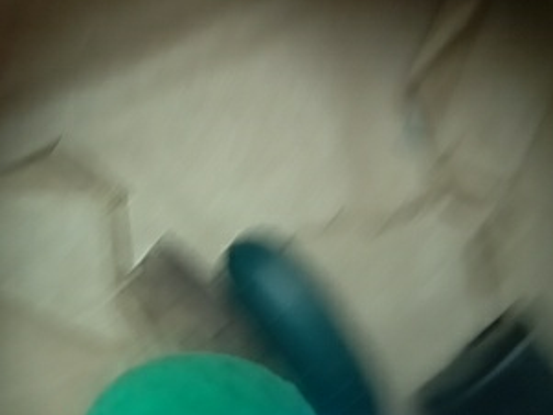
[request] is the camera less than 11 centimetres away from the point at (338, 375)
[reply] Nope.
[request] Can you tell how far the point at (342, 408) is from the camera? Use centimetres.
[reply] Approx. 18.2 centimetres.
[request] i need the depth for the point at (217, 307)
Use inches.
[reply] Approx. 7.3 inches.
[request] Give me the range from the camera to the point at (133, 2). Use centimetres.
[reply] Approx. 18.4 centimetres.
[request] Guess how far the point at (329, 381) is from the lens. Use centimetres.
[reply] Approx. 18.2 centimetres.
